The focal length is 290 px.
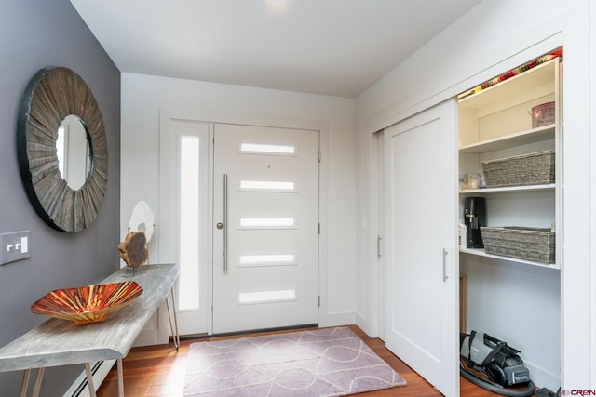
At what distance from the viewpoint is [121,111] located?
2.66m

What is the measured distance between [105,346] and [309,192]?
2.29 meters

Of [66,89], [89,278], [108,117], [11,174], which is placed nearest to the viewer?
[11,174]

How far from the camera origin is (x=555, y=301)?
6.50ft

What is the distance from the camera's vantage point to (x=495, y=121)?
251cm

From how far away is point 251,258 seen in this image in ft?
9.72

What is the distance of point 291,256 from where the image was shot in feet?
10.1

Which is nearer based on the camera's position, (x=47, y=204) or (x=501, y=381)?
(x=47, y=204)

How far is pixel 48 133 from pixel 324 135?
2345 mm

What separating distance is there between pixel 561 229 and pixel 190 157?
9.29 ft

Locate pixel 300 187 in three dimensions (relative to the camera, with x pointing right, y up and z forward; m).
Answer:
(0.03, 0.12, 3.10)

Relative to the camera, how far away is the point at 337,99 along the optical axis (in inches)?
128

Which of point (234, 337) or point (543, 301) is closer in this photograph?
point (543, 301)

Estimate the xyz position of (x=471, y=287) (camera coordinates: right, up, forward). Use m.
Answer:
(1.59, -0.82, 2.62)

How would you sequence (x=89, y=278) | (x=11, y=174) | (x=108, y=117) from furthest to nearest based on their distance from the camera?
1. (x=108, y=117)
2. (x=89, y=278)
3. (x=11, y=174)

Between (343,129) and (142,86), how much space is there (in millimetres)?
2085

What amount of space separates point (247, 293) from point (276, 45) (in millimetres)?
2312

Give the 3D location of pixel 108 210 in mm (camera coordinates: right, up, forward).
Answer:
(-1574, -101, 2379)

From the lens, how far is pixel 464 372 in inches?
85.7

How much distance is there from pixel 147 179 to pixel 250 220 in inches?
41.5

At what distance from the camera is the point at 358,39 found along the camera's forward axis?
2135 millimetres

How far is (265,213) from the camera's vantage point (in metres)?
3.00

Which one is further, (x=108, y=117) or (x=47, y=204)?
(x=108, y=117)
